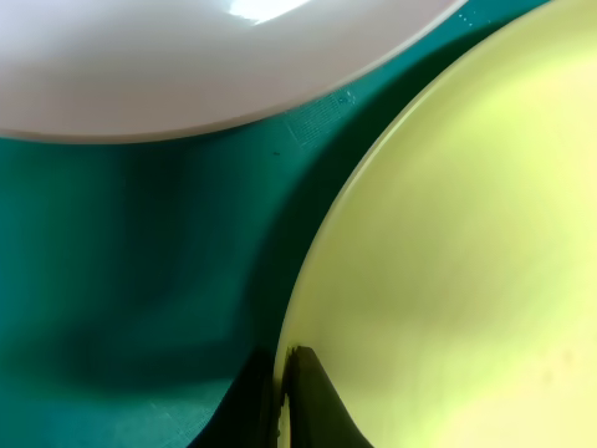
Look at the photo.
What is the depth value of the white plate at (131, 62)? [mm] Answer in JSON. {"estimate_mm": 79}
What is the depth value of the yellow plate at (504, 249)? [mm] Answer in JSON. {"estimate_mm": 106}
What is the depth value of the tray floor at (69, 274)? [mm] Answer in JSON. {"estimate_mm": 87}
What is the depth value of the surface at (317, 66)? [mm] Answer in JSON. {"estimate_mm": 80}
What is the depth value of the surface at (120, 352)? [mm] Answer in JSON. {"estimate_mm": 93}
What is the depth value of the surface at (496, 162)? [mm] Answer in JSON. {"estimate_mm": 102}
